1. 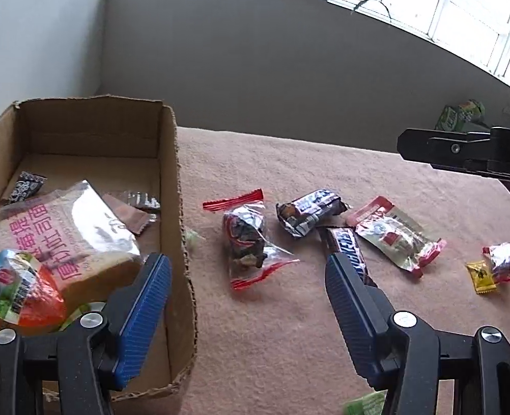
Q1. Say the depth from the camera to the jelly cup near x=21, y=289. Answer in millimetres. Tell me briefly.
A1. About 117 millimetres from the camera.

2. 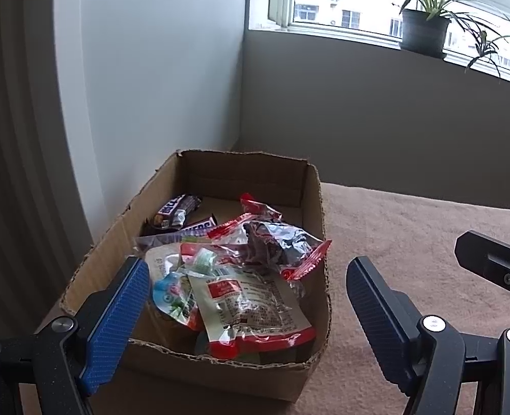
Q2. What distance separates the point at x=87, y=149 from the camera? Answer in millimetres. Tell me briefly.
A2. Its depth is about 257 millimetres.

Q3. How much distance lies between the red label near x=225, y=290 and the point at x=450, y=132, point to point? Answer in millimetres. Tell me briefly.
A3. It comes to 846 millimetres.

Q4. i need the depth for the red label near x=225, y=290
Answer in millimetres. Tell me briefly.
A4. Approximately 203 millimetres.

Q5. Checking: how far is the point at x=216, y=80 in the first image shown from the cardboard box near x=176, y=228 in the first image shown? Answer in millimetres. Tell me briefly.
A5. About 679 millimetres.

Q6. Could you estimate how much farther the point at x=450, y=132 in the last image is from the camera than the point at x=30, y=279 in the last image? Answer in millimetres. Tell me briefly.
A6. Looks like 423 millimetres.

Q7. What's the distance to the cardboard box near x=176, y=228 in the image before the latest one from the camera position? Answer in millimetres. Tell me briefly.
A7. Roughly 181 millimetres.

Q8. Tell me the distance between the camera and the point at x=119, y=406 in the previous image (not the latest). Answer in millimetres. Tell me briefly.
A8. 104 millimetres or so.

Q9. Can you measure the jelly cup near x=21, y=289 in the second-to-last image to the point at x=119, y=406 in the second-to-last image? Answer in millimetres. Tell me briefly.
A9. Roughly 72 millimetres.

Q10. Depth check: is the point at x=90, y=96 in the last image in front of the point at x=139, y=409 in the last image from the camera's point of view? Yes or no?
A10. No

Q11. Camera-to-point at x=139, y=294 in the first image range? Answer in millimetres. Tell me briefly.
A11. Roughly 88 millimetres.

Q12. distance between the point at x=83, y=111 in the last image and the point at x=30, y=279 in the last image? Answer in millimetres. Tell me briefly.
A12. ~258 millimetres

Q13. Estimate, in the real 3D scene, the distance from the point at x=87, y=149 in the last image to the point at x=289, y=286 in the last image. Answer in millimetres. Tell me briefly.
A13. The distance is about 213 millimetres.

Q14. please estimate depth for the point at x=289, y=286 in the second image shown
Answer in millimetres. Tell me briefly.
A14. Depth: 223 millimetres.

